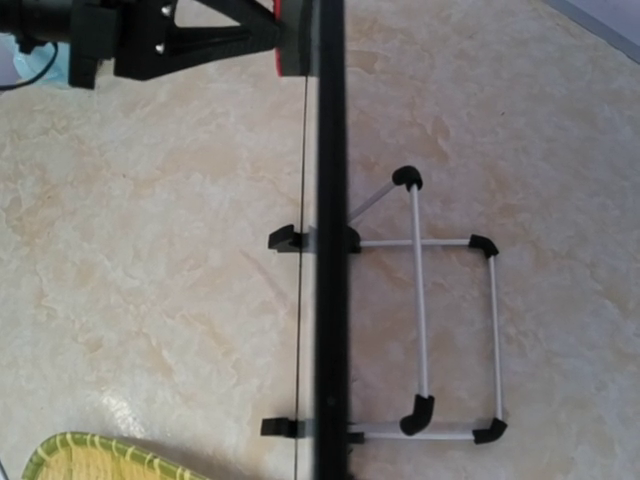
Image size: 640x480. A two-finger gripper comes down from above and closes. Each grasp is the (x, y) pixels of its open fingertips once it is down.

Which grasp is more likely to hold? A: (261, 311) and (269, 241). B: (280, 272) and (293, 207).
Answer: B

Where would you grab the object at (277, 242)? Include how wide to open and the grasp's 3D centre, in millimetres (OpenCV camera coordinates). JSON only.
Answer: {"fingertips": [[283, 262], [287, 217]], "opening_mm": 41, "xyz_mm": [-25, 0, 430]}

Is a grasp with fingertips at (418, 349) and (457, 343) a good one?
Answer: No

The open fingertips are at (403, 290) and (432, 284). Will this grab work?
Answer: Yes

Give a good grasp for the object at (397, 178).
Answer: [[398, 252], [435, 246]]

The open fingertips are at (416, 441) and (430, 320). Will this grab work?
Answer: No

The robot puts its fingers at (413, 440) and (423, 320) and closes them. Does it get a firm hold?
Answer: No

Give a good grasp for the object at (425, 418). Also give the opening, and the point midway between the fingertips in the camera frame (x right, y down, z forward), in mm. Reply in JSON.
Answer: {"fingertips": [[402, 376], [447, 384]], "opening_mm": 33, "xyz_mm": [81, 103, 363]}

